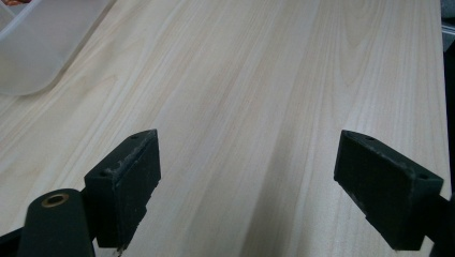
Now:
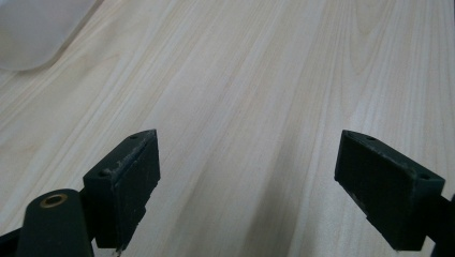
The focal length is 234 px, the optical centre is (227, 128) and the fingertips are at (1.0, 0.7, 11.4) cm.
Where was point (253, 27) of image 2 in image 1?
[245, 43]
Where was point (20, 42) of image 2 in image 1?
[22, 69]
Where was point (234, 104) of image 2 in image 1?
[228, 120]
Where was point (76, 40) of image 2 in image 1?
[75, 62]
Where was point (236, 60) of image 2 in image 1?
[229, 77]
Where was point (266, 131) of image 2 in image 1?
[260, 145]
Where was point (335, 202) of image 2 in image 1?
[330, 205]
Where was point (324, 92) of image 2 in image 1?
[315, 106]
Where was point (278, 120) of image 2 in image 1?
[271, 135]
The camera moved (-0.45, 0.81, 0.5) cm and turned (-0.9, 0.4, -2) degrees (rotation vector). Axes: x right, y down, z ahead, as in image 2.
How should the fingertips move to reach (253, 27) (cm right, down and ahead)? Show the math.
Match in image 1: (245, 43)
Lens distortion: small
Without the rotation = (245, 43) rotated by (0.9, -0.4, 2) degrees = (246, 40)
Shift in y = 40 - 27 = 13 px
Pixels from centre = 40 - 128 = -88 px
Depth = (focal length * move down - pixels from centre * move ahead) / shift = (234 * 0.81 - (-88) * 0.5) / 13 = (189.54 - (-44)) / 13 = 233.54 / 13 = 18.0 cm
Right of the camera = (x - centre x) * depth / focal length = (253 - 227) * 18.0 / 234 = 2.0 cm
Down from the camera = (y - centre y) * depth / focal length = (27 - 128) * 18.0 / 234 = -7.8 cm
From the fingertips = (right, down, depth) - fingertips = (2.0, -7.8, 18.0) - (1.0, 0.7, 11.4) = (1.0, -8.5, 6.6) cm
If I closed now, would that point be between the fingertips? no
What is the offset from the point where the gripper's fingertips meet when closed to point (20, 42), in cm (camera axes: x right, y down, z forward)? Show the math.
Match in image 1: (22, 69)
Lens distortion: small, but the shift is too small to rely on once the turn is undone
Depth by eye: about 13.8 cm
Right of the camera: about -12.3 cm
Down from the camera: about -5.2 cm
From the fingertips = (right, down, depth) - fingertips = (-12.3, -5.2, 13.8) - (1.0, 0.7, 11.4) = (-13.3, -5.9, 2.4) cm
If I closed now, would that point be between the fingertips? no
